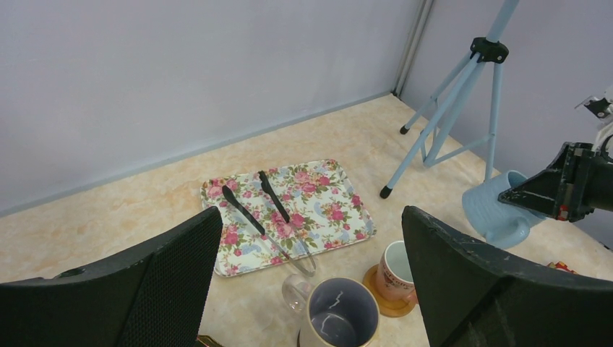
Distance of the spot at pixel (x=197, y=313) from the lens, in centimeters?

About 11.7 centimeters.

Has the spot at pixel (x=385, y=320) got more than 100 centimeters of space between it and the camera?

No

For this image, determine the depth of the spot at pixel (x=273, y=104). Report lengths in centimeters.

Depth: 76.7 centimeters.

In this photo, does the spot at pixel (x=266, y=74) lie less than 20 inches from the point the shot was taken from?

No

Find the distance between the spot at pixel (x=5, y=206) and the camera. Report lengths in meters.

Approximately 0.546 meters.

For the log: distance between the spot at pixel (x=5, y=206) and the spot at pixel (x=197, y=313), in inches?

I get 25.9 inches.

